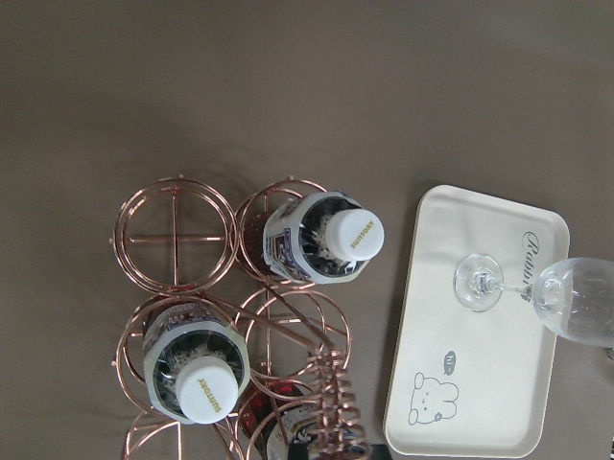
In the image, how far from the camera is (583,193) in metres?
0.589

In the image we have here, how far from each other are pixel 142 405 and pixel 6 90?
30.9cm

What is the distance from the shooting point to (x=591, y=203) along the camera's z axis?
1.947 feet

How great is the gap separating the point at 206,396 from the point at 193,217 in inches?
8.34

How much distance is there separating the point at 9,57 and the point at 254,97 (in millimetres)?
219

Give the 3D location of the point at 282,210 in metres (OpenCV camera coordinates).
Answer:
(-0.020, -0.018, 0.360)

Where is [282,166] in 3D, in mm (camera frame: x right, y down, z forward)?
(-26, -69, 464)

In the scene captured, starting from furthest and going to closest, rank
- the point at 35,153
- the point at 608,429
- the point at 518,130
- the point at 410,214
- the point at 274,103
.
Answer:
the point at 608,429 > the point at 518,130 > the point at 410,214 > the point at 274,103 > the point at 35,153

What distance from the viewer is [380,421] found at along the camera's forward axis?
1.637ft

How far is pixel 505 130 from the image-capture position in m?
0.551

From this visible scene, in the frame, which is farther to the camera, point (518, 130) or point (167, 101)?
point (518, 130)

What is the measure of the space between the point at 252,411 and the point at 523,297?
0.361 m

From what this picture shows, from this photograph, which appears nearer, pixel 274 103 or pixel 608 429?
pixel 274 103

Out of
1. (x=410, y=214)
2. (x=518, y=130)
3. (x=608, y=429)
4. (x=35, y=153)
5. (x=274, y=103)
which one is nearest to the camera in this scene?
(x=35, y=153)

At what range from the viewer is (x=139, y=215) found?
0.422m

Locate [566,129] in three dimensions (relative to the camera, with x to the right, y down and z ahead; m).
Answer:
(0.338, -0.134, 0.581)

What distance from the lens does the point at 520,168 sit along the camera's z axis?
55.8 centimetres

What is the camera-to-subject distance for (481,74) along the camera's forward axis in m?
0.540

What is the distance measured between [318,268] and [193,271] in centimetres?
17.8

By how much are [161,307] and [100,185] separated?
126mm

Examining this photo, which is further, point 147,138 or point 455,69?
point 455,69

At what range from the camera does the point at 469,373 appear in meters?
0.534

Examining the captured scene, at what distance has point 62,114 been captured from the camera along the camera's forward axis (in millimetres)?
402
